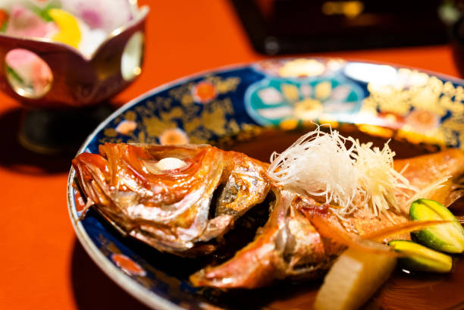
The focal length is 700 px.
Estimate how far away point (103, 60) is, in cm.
35.6
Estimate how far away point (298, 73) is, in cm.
43.4
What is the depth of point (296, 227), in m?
0.289
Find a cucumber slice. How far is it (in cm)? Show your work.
Location: (421, 257)
Edge pixels: (388, 244), (451, 267)
Size in pixels = √((451 - 388)² + (267 - 244)²) = 67 px
Real size ≈ 2.8 cm
Depth = focal length · real size / size in pixels = 700 · 2.8 / 67 = 29.3 cm
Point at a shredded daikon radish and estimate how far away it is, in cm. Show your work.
Location: (340, 173)
Edge pixels: (271, 156), (430, 189)
Size in pixels = √((430 - 271)² + (189 - 156)²) = 162 px
Real size ≈ 7.3 cm
Depth = focal length · real size / size in pixels = 700 · 7.3 / 162 = 31.5 cm
